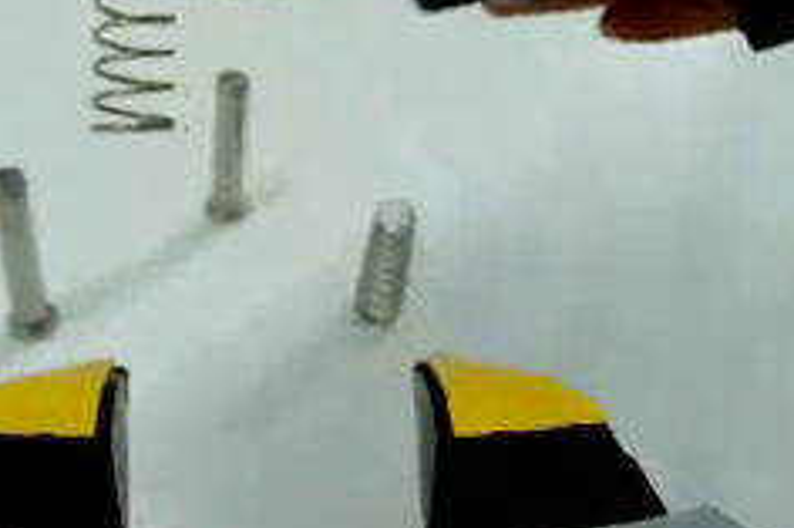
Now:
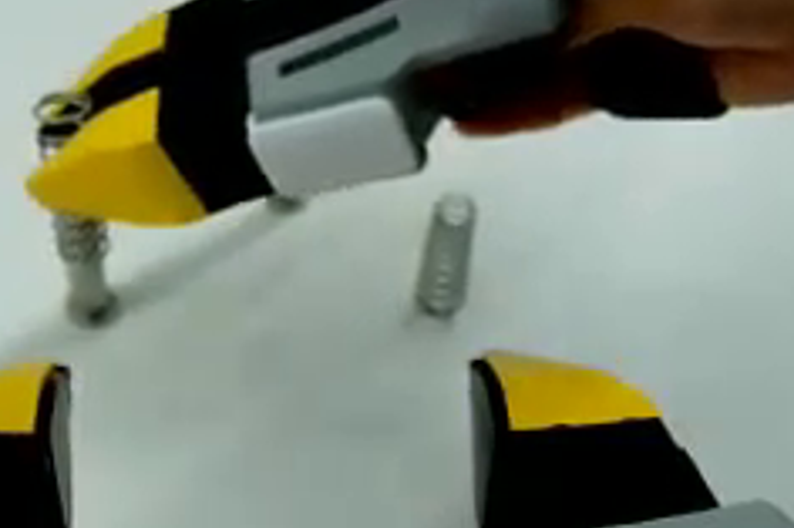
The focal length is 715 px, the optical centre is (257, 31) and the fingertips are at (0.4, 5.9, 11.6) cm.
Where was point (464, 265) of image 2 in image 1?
[404, 273]
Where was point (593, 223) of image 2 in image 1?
[537, 226]
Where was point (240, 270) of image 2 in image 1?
[179, 281]
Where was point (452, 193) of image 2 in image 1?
[392, 200]
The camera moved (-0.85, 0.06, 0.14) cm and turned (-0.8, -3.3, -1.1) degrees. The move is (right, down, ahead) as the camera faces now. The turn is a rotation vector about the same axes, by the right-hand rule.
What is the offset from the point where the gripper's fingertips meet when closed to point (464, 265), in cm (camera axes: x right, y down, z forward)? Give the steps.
Match in image 1: (404, 273)
Lens distortion: too large to triangulate
Depth by eye ≈ 22.6 cm
Right of the camera ≈ 7.0 cm
Down from the camera ≈ 7.9 cm
Offset = (right, down, depth) - fingertips = (7.0, 7.9, 22.6) - (0.4, 5.9, 11.6) = (6.6, 2.0, 11.0) cm
Would the fingertips close on that exact spot? no
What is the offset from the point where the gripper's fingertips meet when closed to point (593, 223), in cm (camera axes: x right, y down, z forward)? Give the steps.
Match in image 1: (537, 226)
Lens distortion: too large to triangulate
Depth by eye ≈ 25.8 cm
Right of the camera ≈ 13.6 cm
Down from the camera ≈ 7.7 cm
Offset = (right, down, depth) - fingertips = (13.6, 7.7, 25.8) - (0.4, 5.9, 11.6) = (13.2, 1.8, 14.2) cm
Would the fingertips close on that exact spot? no
